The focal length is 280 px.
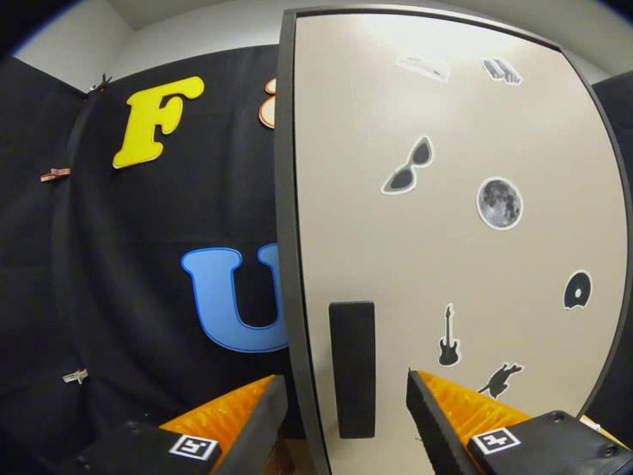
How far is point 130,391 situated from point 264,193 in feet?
2.787

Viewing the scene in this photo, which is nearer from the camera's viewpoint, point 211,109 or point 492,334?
point 492,334

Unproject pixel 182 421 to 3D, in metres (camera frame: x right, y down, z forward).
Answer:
(-0.059, 0.086, 0.083)

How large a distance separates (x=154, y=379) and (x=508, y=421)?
38.16 inches

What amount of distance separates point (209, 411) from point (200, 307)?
27.69 inches

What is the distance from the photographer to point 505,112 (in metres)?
0.194

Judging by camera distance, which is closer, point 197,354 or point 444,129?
point 444,129

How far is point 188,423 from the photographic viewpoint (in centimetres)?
8.2

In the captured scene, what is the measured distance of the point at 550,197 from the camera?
0.187 meters

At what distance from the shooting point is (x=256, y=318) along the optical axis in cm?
73.5

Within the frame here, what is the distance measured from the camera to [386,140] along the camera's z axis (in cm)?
20.8

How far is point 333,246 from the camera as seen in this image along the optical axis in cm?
21.0

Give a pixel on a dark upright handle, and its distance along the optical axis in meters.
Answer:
(352, 368), 0.199 meters

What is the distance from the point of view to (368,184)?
0.683ft

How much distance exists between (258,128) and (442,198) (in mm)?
736

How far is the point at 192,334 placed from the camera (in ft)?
2.323

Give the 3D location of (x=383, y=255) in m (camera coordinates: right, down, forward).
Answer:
(0.050, 0.015, 0.205)
